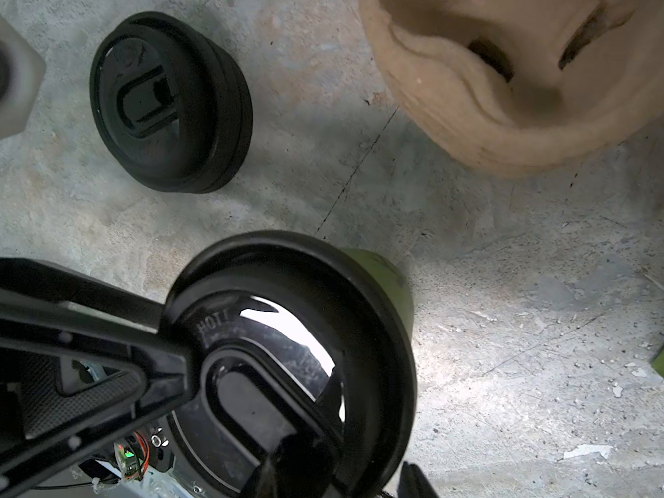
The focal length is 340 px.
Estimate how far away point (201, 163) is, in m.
0.196
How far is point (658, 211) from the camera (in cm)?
15.3
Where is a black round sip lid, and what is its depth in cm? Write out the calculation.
Location: (171, 107)
Endpoints: (124, 169), (215, 44)
Size in pixels = sqrt((215 - 124)**2 + (169 - 44)**2) = 155 px
Physical size ~ 8.6 cm
Distance = focal length * physical size / size in pixels = 340 * 8.6 / 155 = 18.9 cm
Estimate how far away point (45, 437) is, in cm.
8.7
